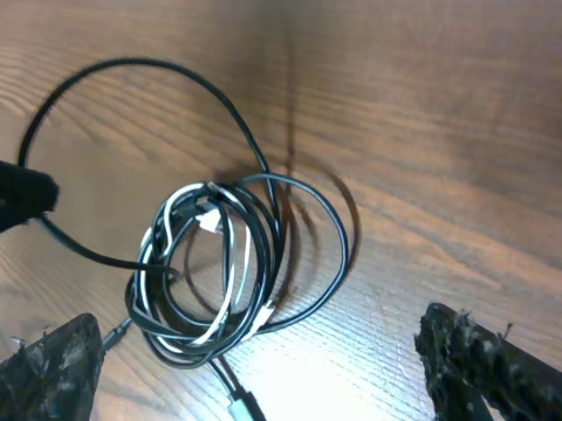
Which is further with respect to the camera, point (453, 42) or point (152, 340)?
point (152, 340)

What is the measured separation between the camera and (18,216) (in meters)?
0.150

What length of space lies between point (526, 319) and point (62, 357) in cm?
22.4

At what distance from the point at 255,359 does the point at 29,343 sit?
0.270m

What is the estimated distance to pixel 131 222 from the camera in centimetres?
33.7

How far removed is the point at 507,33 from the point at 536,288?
14.8 cm

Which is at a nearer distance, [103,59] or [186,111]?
[186,111]

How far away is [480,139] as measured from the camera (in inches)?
9.13

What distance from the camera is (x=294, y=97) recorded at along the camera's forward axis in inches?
11.22

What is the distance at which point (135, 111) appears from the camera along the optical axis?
0.353 m

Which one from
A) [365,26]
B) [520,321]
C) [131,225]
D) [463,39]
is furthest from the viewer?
[131,225]

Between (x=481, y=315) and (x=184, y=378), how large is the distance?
0.703 feet

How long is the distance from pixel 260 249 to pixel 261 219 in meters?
0.029

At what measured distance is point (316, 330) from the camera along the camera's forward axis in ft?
0.840

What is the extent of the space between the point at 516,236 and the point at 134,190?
29.4 centimetres

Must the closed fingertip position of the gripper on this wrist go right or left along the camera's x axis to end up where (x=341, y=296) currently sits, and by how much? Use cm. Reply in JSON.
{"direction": "right", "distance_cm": 4.7}

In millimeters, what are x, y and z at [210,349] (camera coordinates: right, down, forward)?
(-48, 94, 255)

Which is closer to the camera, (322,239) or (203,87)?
(322,239)

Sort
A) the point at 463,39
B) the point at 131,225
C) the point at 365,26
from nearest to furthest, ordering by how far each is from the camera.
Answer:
the point at 463,39
the point at 365,26
the point at 131,225

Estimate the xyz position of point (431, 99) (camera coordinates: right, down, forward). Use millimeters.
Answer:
(94, -70, 246)

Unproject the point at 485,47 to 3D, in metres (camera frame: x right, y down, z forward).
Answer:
(0.122, -0.099, 0.237)

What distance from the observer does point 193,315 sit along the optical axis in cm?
29.6

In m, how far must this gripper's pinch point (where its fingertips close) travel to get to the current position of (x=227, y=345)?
0.170

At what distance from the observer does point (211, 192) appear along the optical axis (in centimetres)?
26.0

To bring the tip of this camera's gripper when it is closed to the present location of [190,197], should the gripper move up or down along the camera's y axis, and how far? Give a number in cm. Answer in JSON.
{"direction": "up", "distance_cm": 4.4}

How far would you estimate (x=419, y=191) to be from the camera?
0.242 metres

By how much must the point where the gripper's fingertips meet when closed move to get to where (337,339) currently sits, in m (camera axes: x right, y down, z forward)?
(0.044, 0.049, 0.155)
